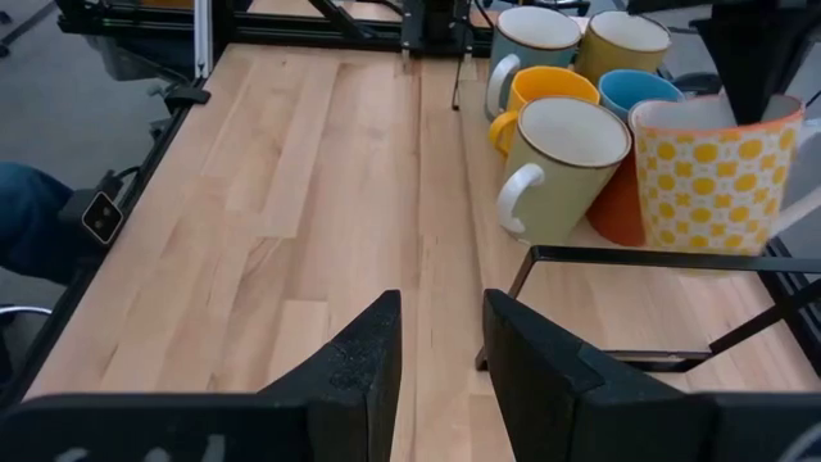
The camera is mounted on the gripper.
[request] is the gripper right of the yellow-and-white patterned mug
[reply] No.
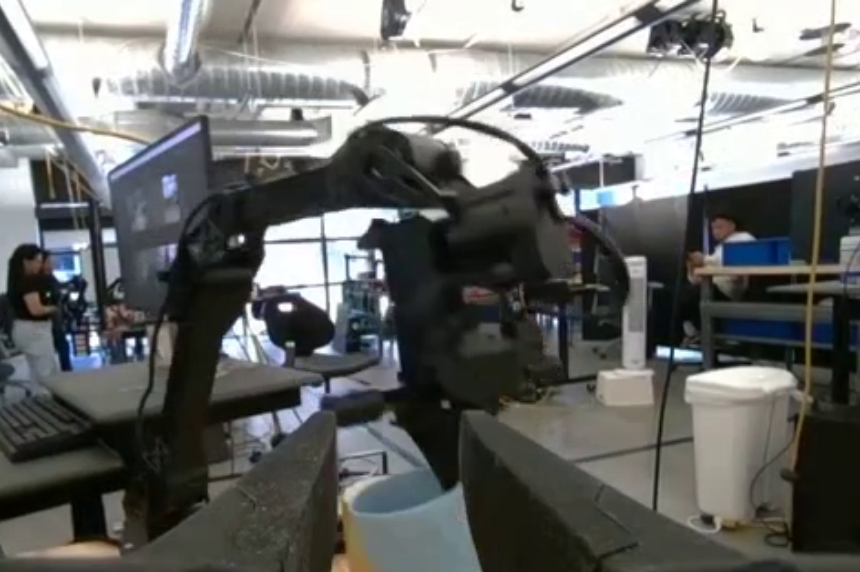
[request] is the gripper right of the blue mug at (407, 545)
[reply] No.
